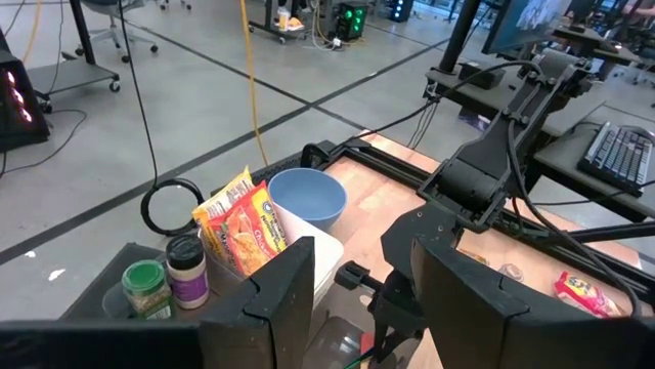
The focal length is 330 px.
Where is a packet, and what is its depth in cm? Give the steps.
Position in the image: (247, 231)
Edges: (221, 254), (275, 214)
Size in pixels = √((275 − 221)² + (254 − 214)²) = 67 px
Real size ≈ 10.4 cm
Distance from the camera = focal length × real size / size in pixels = 330 × 10.4 / 67 = 51.2 cm
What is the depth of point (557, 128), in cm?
93.4
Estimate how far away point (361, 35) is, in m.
4.946
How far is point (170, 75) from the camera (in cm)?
297.4
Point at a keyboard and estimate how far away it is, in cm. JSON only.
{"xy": [615, 160], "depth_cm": 91.5}
